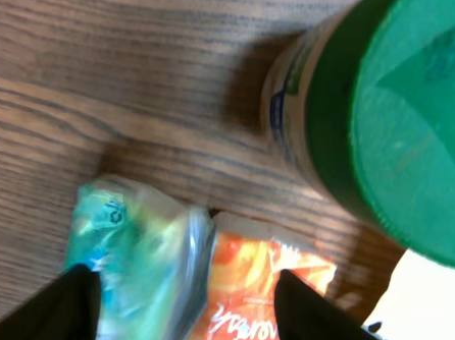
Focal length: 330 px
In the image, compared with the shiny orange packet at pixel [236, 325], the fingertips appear higher.
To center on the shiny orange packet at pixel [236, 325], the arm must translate right.
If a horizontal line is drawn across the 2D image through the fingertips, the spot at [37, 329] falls below it.
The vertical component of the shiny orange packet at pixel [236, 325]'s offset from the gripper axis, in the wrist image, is 4 cm down.
